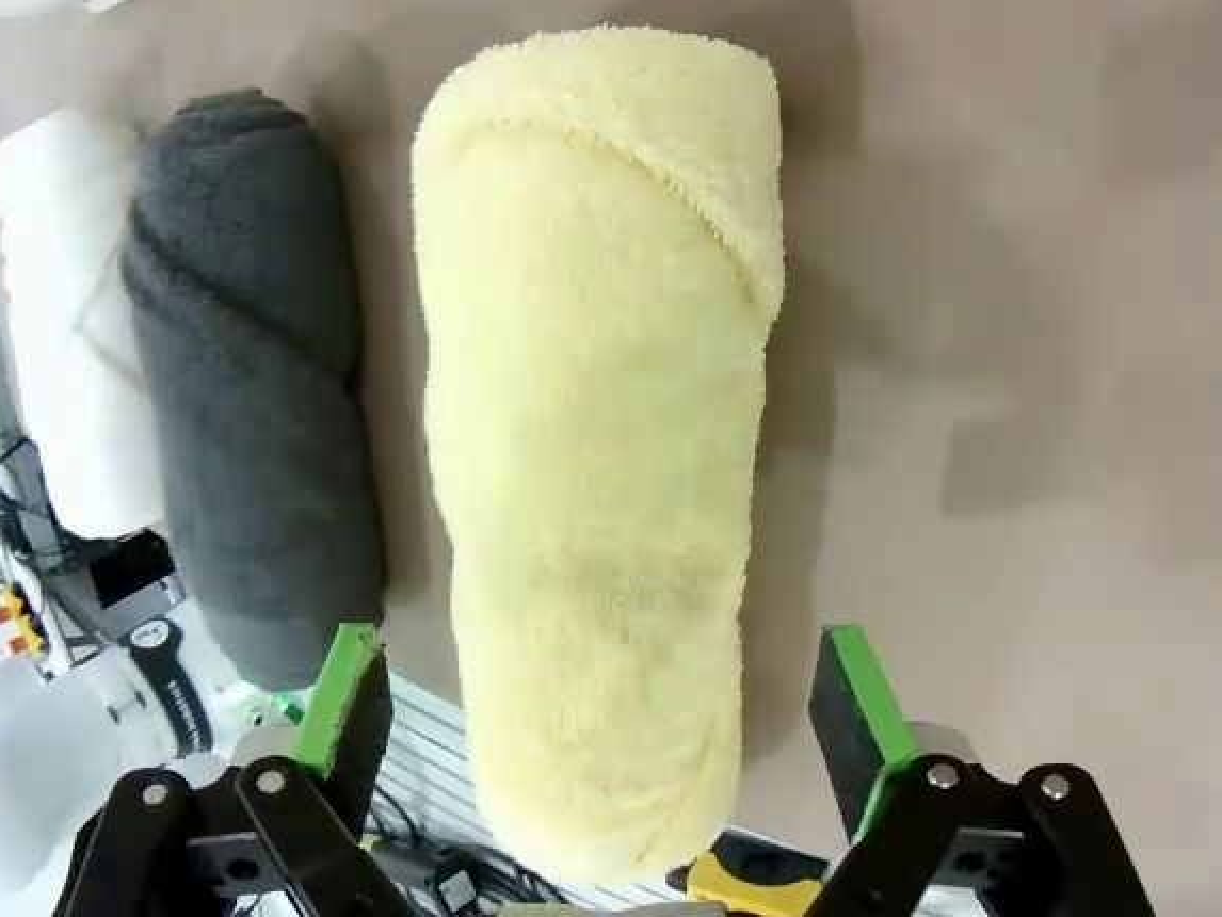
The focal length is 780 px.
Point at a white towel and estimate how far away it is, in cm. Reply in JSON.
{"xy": [65, 320], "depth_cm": 28.8}
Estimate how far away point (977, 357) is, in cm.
16.5
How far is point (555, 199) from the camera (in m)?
0.13
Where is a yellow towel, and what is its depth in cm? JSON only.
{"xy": [598, 448], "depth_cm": 14.2}
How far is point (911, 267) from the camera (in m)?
0.17
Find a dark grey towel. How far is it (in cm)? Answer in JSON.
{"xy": [246, 363], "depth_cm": 21.4}
